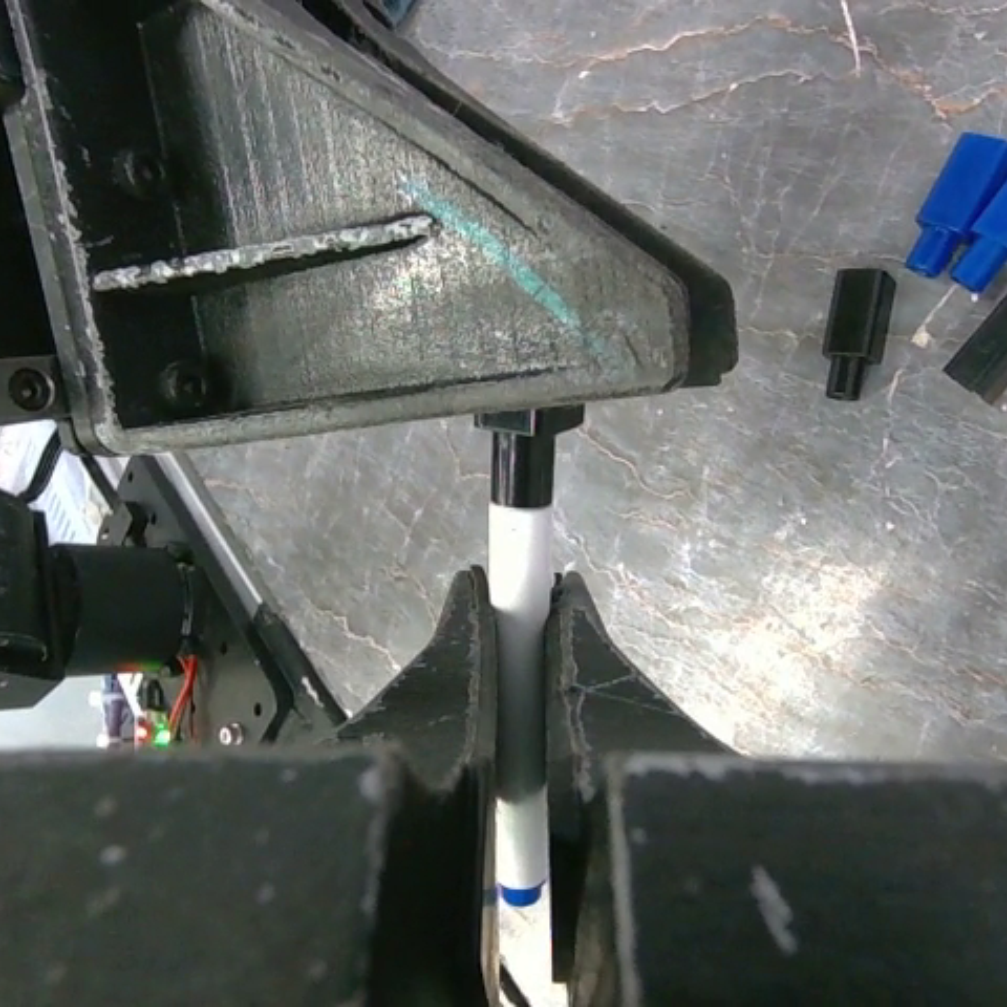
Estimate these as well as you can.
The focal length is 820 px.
Prompt: the black cap at (865, 292), width
Use centimetres. Format: JSON
Response: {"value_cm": 1.4}

Prompt: How much length does the black cap at (865, 292) have in centimetres? Format: JSON
Response: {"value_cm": 3.4}

